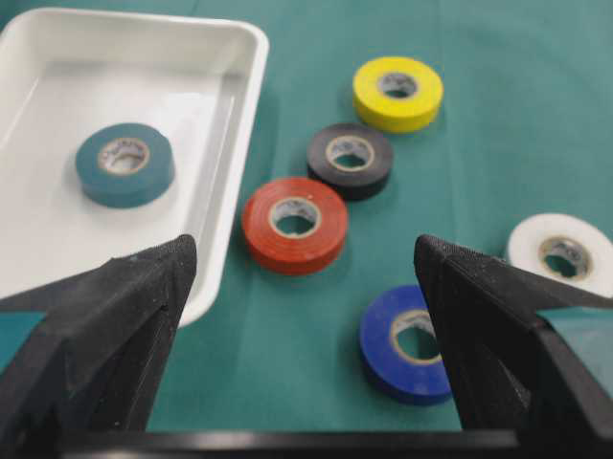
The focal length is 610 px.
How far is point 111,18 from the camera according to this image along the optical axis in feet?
1.717

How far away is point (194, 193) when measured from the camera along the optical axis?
1.523 feet

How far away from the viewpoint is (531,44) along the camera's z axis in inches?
22.92

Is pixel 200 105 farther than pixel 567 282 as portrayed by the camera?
Yes

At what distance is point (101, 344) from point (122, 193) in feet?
1.150

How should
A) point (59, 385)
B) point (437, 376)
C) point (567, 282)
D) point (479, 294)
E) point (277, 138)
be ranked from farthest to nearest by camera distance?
point (277, 138) > point (567, 282) > point (437, 376) > point (479, 294) > point (59, 385)

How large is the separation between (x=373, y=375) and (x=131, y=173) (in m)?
0.226

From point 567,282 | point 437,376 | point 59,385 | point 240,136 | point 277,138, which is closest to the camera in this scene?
point 59,385

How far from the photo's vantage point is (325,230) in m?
0.424

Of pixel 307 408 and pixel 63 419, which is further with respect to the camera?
pixel 307 408

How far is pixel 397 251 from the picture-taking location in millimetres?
437

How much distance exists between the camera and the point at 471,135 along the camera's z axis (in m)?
0.508

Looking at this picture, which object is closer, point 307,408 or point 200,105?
point 307,408

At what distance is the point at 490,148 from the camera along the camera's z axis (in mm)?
499

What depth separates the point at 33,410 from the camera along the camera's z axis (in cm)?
8.8

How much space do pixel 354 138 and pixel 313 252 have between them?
4.55 inches

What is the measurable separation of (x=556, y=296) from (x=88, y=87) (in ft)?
1.630

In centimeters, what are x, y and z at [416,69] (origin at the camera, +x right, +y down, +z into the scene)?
(10.2, -13.5, 52.9)

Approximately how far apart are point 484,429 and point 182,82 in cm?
47.0

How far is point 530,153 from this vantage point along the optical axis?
1.632 ft

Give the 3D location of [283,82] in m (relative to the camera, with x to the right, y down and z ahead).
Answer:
(-0.013, -0.126, 0.542)

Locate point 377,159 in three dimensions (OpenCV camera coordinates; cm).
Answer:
(6.0, -5.0, 46.5)

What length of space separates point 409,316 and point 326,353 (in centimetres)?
5.8
